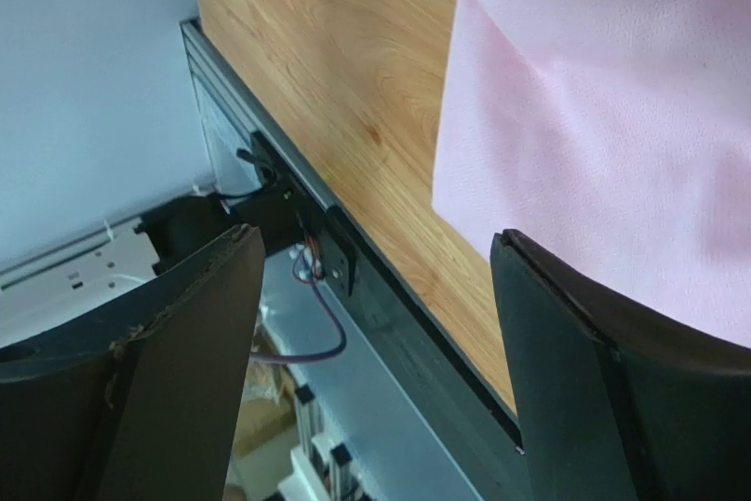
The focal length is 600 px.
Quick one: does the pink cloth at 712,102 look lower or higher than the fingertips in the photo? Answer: The pink cloth at 712,102 is higher in the photo.
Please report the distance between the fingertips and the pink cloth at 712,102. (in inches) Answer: The gap is 4 inches.
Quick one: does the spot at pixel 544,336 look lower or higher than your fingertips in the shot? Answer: The spot at pixel 544,336 is lower in the shot.
